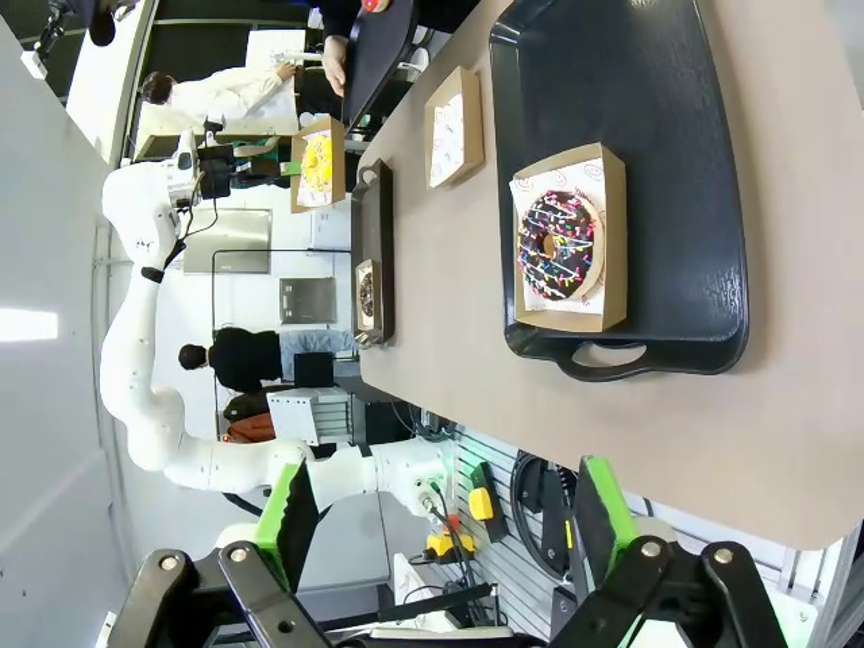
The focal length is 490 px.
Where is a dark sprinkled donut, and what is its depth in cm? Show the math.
Pixel: (556, 230)
Edges: (556, 191), (556, 300)
Apparent size = 300 - 191 = 109 px
Actual size ~ 9.2 cm
Distance = focal length * actual size / apparent size = 490 * 9.2 / 109 = 41.4 cm
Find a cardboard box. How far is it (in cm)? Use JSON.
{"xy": [613, 277], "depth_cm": 35.7}
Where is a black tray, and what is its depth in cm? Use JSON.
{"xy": [616, 73], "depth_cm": 35.3}
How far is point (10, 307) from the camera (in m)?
1.98
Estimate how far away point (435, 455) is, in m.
1.10
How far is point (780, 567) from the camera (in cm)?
35.1
